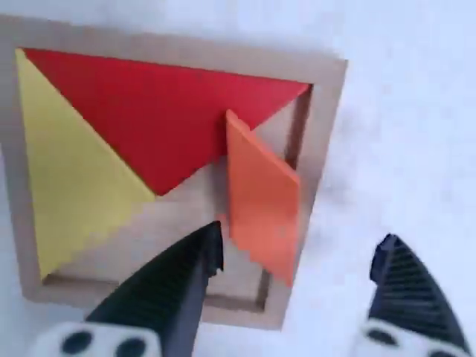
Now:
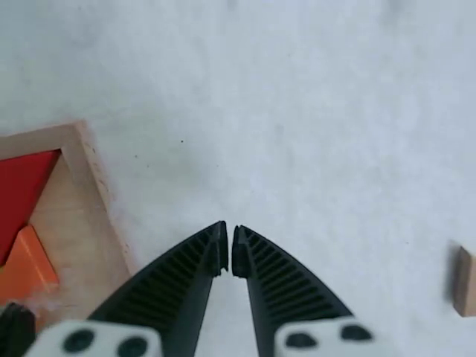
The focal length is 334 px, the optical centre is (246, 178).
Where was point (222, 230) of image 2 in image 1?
on the gripper
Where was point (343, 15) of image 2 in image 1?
out of view
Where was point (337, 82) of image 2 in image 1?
out of view
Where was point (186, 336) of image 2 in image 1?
on the gripper
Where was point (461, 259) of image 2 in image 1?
out of view
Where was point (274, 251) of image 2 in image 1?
on the gripper
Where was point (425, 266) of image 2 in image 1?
out of view
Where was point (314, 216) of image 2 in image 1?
out of view
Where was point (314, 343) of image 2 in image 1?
on the gripper
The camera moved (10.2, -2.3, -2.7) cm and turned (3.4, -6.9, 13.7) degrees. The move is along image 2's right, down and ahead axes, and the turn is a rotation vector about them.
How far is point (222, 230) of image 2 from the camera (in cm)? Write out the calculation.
Same point in image 1: it moves with the camera, so can't triangulate
Depth ~ 12.0 cm
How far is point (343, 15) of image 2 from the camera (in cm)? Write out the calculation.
Same point in image 1: out of view, so can't triangulate
Depth ~ 12.0 cm
